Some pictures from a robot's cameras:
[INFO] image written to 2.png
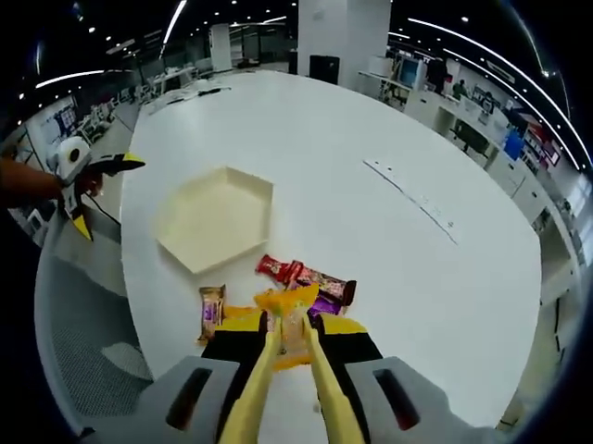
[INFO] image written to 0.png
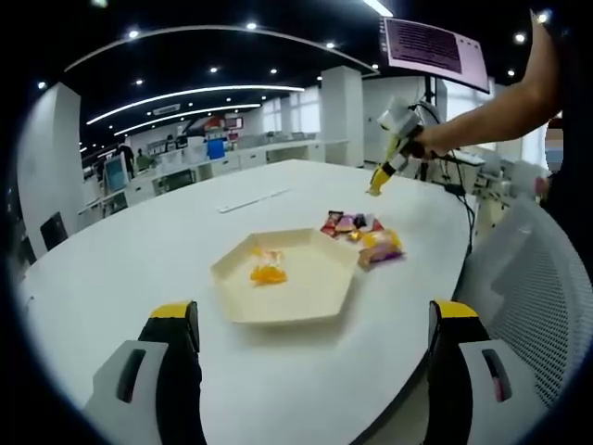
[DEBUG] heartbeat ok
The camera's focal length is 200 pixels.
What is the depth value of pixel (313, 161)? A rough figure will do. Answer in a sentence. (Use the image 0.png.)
It's roughly 3.32 m from the lens.
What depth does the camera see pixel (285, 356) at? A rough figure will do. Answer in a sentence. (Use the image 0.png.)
The camera is 0.17 m from pixel (285, 356).
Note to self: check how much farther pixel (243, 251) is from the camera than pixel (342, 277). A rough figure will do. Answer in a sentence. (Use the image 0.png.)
Pixel (243, 251) is farther by 0.04 m.
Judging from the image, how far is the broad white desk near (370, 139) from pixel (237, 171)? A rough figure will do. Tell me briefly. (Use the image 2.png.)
Around 0.42 m.
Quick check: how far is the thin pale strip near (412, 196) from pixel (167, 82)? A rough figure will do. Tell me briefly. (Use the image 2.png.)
About 5.86 m.
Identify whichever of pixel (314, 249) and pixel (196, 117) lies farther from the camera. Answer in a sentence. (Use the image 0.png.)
Pixel (196, 117) sits farther back.
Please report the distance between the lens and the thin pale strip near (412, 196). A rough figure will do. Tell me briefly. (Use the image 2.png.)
Roughly 0.38 m from the viewpoint.
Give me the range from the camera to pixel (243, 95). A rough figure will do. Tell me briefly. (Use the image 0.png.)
Approximately 5.25 m.
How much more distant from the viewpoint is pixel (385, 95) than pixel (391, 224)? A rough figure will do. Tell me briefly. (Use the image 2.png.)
1.88 m, approximately.
